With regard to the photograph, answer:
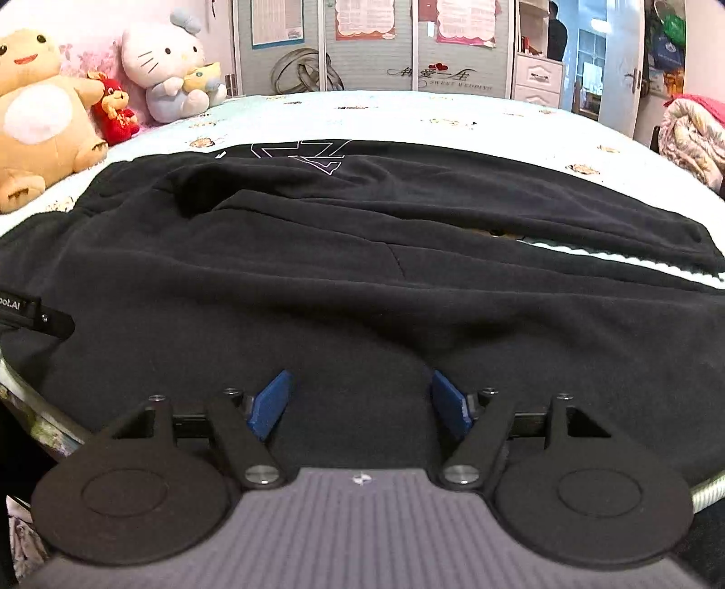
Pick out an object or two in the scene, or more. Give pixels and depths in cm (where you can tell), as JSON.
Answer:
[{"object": "small red toy", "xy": [116, 111], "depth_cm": 83.6}, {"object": "grey wardrobe", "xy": [376, 45], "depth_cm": 186.1}, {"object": "tan bear", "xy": [36, 113]}, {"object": "white cat plush", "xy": [168, 68], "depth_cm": 96.0}]

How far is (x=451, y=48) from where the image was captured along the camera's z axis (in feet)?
5.836

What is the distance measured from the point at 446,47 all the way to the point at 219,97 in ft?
5.092

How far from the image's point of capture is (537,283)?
0.667 feet

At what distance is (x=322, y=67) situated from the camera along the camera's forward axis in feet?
6.552

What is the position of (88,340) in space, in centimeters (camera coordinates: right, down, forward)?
(-17.1, 2.7, 15.3)

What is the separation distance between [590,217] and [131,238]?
444 millimetres

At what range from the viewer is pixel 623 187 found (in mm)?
421

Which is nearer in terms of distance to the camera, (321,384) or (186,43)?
(321,384)

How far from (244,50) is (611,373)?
9.190 feet

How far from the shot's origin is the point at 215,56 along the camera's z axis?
1743 mm

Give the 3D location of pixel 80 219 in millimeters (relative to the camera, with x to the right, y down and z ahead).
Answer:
(-355, -96, 299)

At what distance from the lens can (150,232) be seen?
269 millimetres

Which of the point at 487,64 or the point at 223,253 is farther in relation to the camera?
the point at 487,64

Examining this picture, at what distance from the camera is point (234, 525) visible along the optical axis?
4.4cm

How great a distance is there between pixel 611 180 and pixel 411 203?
434 millimetres

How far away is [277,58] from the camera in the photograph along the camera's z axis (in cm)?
195.9
